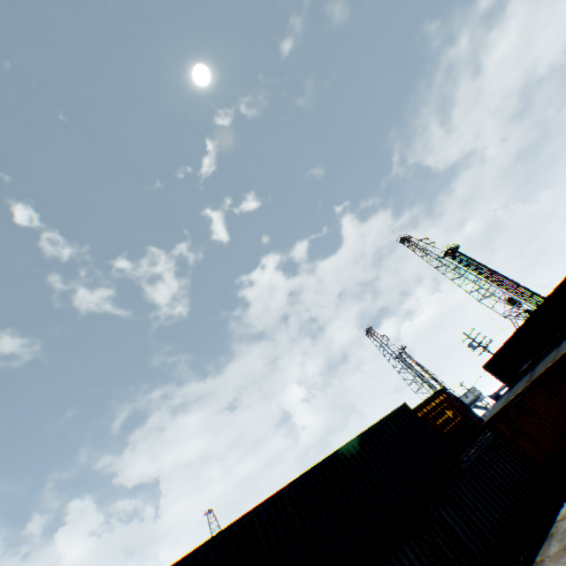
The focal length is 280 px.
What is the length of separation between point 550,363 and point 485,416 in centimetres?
5148

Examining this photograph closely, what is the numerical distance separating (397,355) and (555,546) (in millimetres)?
70999

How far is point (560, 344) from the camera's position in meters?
8.70

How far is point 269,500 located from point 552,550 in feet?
30.6

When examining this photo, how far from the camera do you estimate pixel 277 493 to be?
32.2ft

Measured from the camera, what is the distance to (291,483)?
10156mm

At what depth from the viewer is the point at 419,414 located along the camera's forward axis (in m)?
16.4

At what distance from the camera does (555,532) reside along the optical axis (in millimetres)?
9891

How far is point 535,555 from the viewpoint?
9672mm

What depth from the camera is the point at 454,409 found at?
55.9ft

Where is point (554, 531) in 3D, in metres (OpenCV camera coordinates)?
(9.59, 8.78, 9.98)

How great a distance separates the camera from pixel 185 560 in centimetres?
815

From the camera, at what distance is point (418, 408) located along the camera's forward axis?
54.6ft

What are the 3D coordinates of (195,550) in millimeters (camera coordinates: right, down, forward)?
(-2568, 7887, 8344)

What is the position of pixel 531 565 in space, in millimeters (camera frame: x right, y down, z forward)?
(8247, 9360, 9375)

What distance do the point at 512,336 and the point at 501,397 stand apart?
1598 cm
